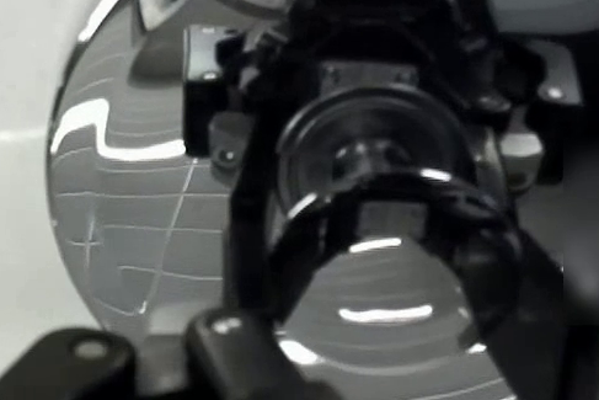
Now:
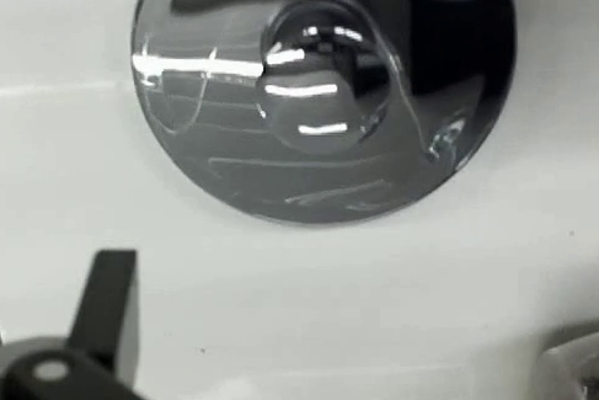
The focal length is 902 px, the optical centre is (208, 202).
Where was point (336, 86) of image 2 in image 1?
[403, 237]
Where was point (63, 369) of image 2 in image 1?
on the gripper
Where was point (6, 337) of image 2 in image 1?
out of view
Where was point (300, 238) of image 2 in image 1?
out of view
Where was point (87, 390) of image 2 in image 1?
on the gripper
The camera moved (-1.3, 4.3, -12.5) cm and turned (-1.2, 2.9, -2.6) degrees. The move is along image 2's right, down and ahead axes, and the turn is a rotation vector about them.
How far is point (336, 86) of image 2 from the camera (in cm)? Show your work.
Same point in image 1: (403, 237)
Lens distortion: small
With the camera's turn undone = (403, 237) rotated by (1.2, -2.9, 2.6) degrees = (354, 226)
Parallax in y = 226 − 86 = 140 px
Pixels from centre = 226 − 202 = 24 px
Depth = (focal length × move down − pixels from centre × move ahead) ÷ parallax = (902 × 4.3 − 24 × (-12.5)) ÷ 140 = (3878.6 − (-300)) ÷ 140 = 4178.6 ÷ 140 = 29.8 cm
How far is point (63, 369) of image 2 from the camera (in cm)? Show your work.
Same point in image 1: it moves with the camera, so can't triangulate
Depth by eye ≈ 11.5 cm
